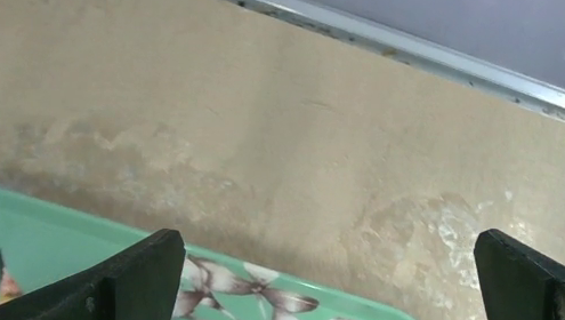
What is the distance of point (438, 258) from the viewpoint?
275 millimetres

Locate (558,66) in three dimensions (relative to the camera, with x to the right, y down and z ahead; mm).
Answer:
(178, -60, 303)

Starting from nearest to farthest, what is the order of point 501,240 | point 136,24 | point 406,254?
1. point 501,240
2. point 406,254
3. point 136,24

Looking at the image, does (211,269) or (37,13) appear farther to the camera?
(37,13)

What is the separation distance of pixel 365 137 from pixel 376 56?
5.4 cm

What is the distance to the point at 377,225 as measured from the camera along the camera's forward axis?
28.2cm

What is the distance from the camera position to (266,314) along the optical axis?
0.270 meters

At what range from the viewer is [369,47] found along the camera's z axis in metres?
0.325

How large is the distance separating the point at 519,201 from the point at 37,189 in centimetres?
28.3

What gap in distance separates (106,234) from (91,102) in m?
0.082

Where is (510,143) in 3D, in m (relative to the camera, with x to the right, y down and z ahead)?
(0.140, -0.010, 0.290)

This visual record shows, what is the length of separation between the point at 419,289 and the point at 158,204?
0.518ft

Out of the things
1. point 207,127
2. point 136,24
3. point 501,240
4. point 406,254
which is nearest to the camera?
point 501,240

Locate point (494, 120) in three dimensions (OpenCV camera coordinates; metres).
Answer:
(0.131, -0.025, 0.295)

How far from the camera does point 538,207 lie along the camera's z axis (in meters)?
0.279

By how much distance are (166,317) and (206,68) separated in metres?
0.203

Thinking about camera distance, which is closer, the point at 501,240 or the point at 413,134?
the point at 501,240

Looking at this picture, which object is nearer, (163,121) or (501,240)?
(501,240)

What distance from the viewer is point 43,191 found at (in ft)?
0.978

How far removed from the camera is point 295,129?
0.985ft

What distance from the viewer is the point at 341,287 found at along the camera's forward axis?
0.273 metres

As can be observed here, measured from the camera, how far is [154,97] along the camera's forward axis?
31.0 cm
